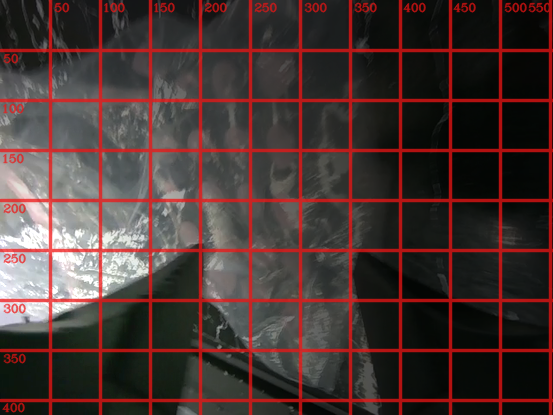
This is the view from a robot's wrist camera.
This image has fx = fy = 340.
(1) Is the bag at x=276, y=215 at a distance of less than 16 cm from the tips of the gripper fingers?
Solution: yes
